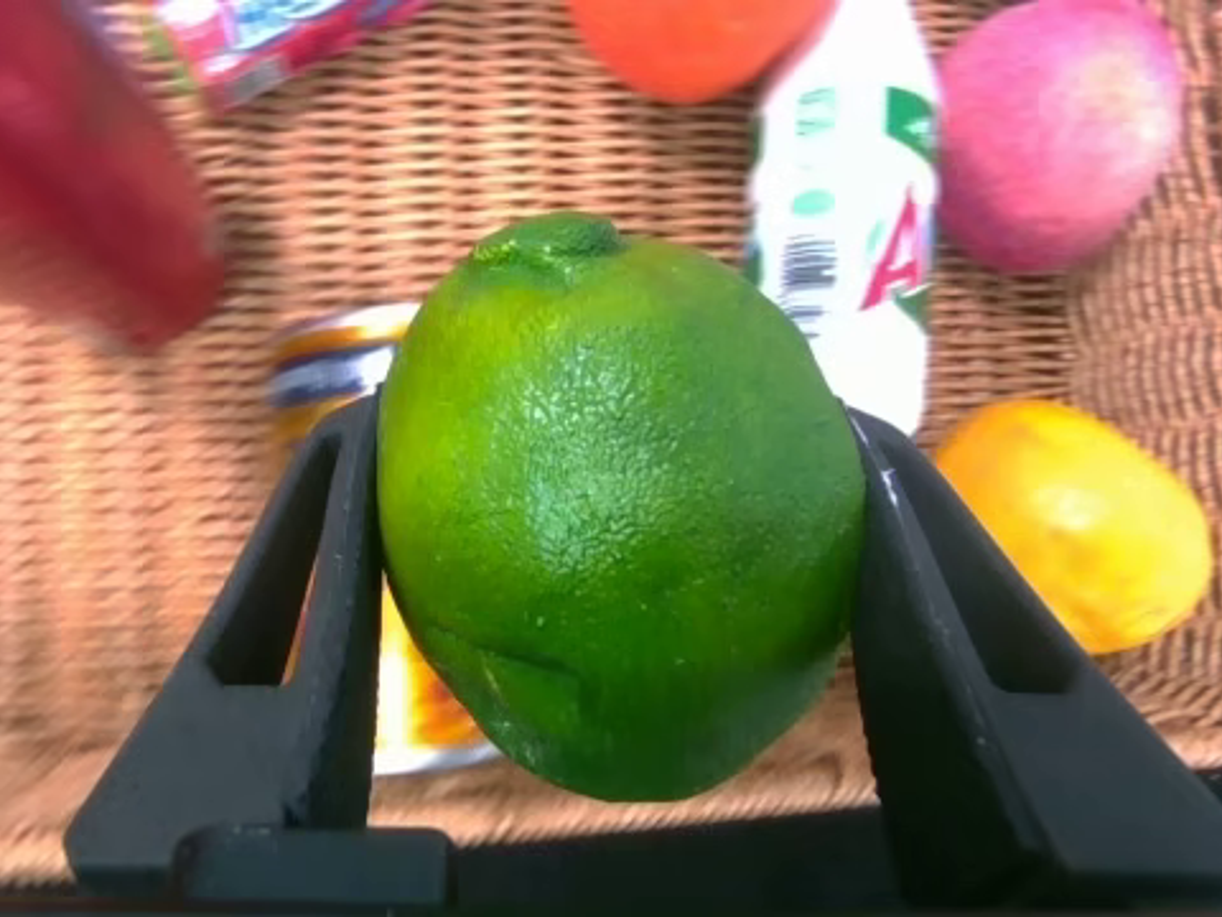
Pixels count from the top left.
I need the width of the green lime. Report lengths in centimetres. Number only. Answer: 7.2
How far apart are the pinkish apple @ (1055, 133) and the white drink bottle @ (838, 189) in real space, point to point? Report lengths in centimetres. Number only. Answer: 6.0
Between the white drink bottle and the green lime, which is further from where the shot was taken? Answer: white drink bottle
